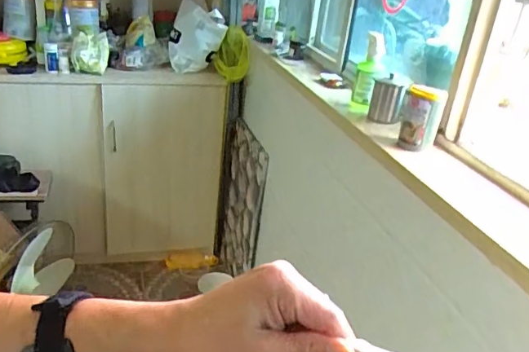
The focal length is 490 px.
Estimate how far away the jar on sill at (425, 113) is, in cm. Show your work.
Edges: (428, 86), (411, 151)
Physical size ~ 13.3 cm
Size in pixels = sqrt((428 - 411)**2 + (151 - 86)**2) = 67 px
Distance from the camera = focal length * physical size / size in pixels = 490 * 13.3 / 67 = 97.3 cm
